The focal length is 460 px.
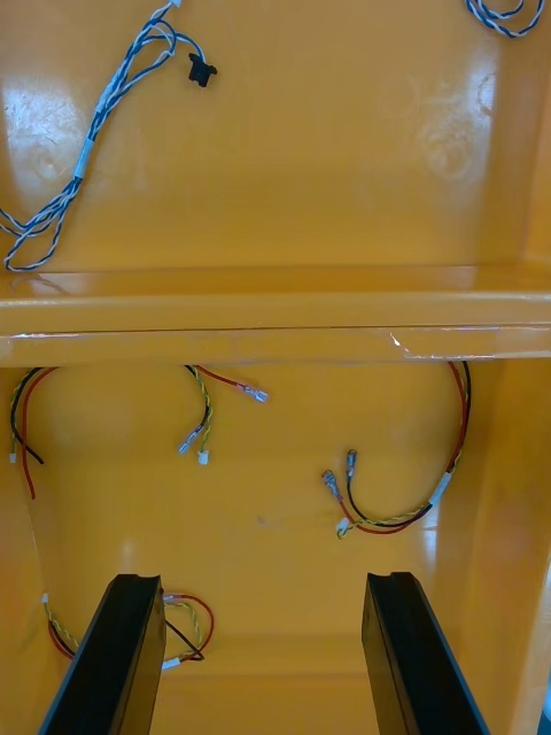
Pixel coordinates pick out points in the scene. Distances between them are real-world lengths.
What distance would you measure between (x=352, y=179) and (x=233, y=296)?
0.101 metres

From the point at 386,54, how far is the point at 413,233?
0.087 metres

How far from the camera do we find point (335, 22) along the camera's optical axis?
0.701 feet

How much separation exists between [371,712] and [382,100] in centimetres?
39.4

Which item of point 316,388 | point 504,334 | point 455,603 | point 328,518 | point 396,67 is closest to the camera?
point 504,334

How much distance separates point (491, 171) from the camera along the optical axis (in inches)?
9.29

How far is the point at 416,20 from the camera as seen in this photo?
0.214 metres

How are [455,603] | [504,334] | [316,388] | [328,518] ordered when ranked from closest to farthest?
[504,334]
[316,388]
[328,518]
[455,603]

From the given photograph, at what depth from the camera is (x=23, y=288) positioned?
0.698ft

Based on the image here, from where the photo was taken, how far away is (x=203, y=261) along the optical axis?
0.813ft

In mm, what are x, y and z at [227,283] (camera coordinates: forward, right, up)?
(216, -18, 40)

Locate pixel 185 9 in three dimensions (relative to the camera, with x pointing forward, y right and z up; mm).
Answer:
(211, -38, 168)

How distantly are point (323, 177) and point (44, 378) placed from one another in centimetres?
19.5

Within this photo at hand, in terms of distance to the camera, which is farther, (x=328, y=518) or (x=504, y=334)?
(x=328, y=518)

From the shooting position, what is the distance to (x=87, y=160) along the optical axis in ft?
0.757

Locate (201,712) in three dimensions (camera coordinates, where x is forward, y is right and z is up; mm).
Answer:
(325, -47, -251)

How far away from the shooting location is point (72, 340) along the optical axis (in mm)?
195

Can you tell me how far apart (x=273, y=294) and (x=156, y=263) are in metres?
0.088

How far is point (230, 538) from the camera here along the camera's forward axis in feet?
0.995

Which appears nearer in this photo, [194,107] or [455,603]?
[194,107]

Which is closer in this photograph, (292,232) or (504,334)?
(504,334)

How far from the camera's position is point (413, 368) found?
26.9cm

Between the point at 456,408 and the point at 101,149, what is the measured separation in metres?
0.247
